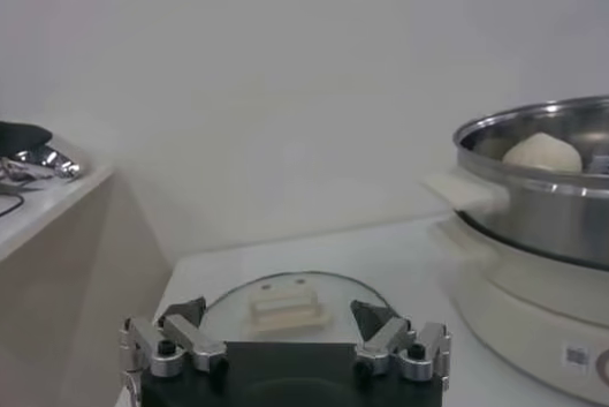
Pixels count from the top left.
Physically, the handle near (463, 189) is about 78 mm in length.
